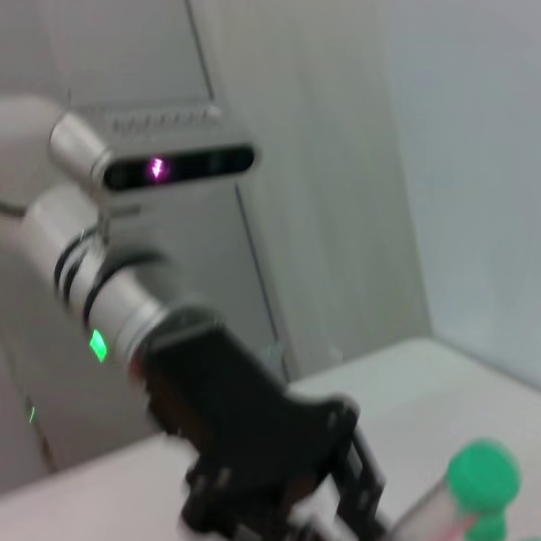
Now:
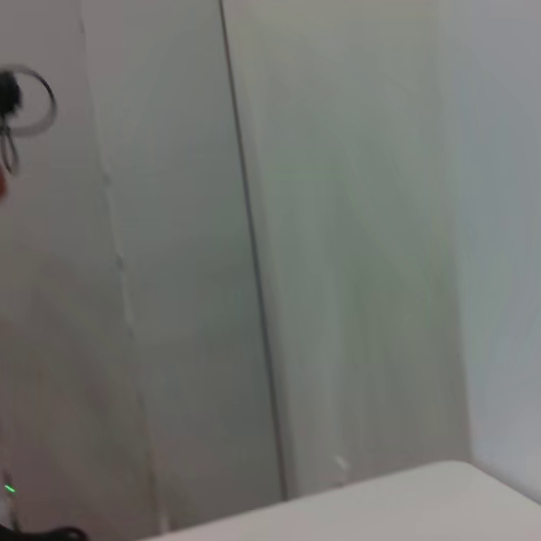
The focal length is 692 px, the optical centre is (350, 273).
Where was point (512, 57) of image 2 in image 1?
out of view
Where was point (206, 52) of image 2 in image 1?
out of view
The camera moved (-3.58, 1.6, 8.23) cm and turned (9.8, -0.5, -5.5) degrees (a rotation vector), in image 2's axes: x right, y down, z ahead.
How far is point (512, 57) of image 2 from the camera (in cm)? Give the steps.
Match in image 1: out of view, so can't triangulate
Depth ≈ 59.7 cm
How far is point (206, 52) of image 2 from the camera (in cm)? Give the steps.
Match in image 1: out of view, so can't triangulate
Depth ≈ 128.6 cm
